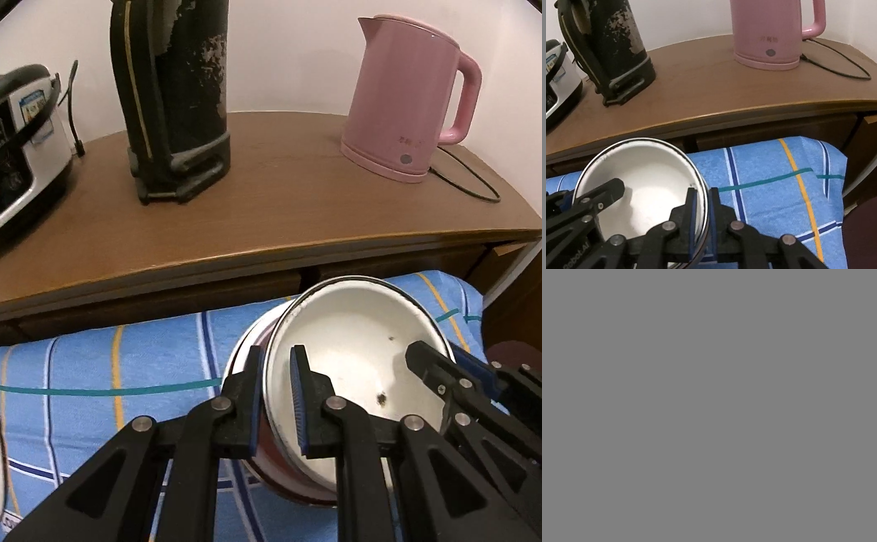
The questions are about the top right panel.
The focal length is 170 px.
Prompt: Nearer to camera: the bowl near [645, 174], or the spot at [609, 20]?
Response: the bowl near [645, 174]

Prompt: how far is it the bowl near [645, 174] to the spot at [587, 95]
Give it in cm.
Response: about 37.0 centimetres

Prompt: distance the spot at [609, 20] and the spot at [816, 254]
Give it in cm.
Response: about 40.9 centimetres

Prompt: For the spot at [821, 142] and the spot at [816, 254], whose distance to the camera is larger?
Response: the spot at [821, 142]

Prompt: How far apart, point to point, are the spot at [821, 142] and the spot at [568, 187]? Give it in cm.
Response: about 44.5 centimetres

